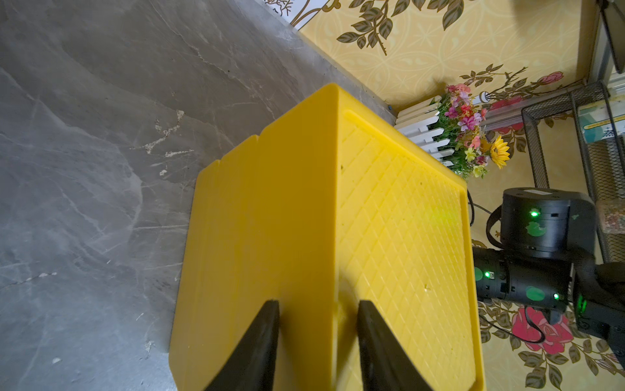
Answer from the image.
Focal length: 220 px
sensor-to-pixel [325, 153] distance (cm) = 9.1
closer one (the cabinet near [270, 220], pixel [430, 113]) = cabinet near [270, 220]
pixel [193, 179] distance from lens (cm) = 25.5
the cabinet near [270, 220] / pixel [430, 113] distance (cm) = 55.9
